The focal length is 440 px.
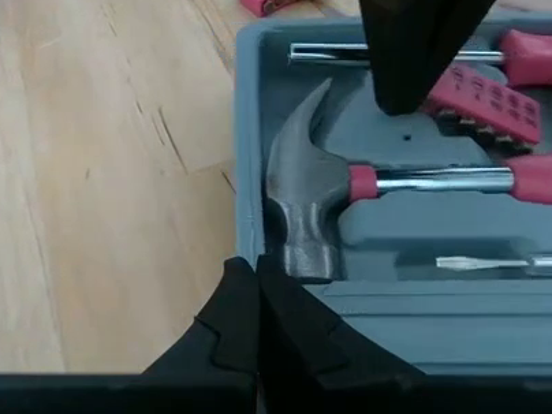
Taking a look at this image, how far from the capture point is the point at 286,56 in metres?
0.18

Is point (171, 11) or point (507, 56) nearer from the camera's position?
point (507, 56)

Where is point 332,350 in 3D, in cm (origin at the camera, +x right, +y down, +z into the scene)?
(0.8, 2.1, 6.5)

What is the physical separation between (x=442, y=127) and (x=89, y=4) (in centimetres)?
18.4

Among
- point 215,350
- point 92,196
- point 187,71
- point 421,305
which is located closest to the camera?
point 215,350

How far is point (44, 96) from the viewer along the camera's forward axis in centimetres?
18.2

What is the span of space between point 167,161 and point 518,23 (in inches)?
5.78

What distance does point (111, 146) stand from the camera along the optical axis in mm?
168

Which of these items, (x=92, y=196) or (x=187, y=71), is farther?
(x=187, y=71)

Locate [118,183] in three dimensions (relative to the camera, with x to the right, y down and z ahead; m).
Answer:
(-0.059, -0.009, 0.158)

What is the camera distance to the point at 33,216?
14.7 centimetres

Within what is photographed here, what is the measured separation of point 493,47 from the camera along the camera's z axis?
18.7 cm

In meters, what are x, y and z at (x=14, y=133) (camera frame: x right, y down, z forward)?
(-0.107, -0.030, 0.169)

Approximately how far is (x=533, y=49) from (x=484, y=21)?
22 mm

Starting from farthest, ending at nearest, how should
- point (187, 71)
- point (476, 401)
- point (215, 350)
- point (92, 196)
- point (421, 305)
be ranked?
1. point (187, 71)
2. point (92, 196)
3. point (421, 305)
4. point (215, 350)
5. point (476, 401)

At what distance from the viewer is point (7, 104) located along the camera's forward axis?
0.584 ft

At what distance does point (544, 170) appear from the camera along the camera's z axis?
14.9cm

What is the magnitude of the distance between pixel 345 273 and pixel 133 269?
66 mm

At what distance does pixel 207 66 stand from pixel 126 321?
0.397ft

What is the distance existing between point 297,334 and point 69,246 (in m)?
0.10

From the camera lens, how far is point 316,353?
2.57 inches

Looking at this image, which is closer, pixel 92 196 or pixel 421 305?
pixel 421 305

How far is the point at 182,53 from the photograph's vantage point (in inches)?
7.97
